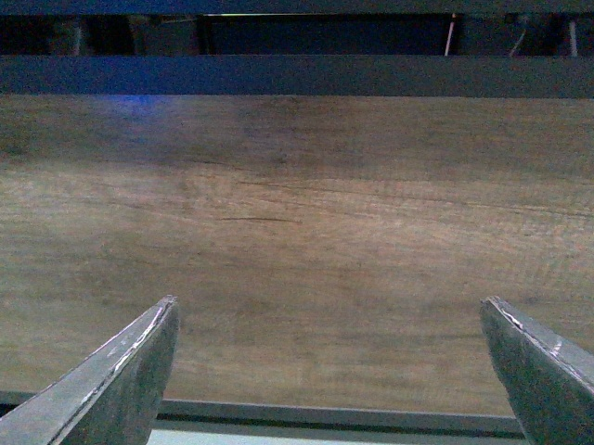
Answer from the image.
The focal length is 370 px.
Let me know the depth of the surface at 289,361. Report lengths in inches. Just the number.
19.1
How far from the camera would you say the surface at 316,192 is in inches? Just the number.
14.4
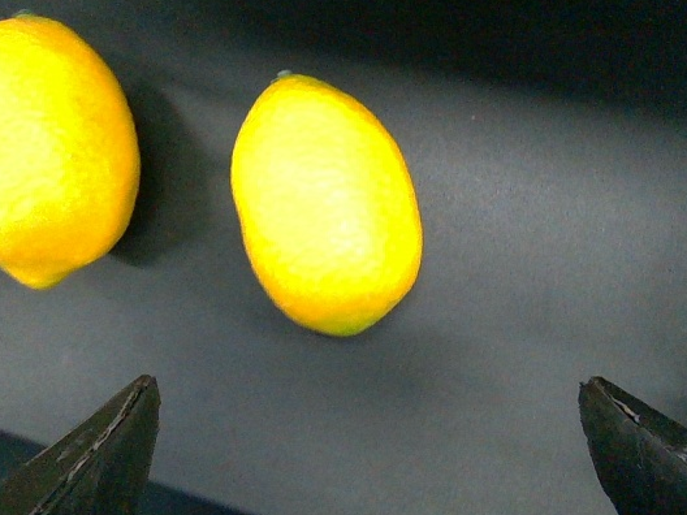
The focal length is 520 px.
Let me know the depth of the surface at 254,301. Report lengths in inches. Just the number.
7.8
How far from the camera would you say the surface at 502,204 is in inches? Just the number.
7.5
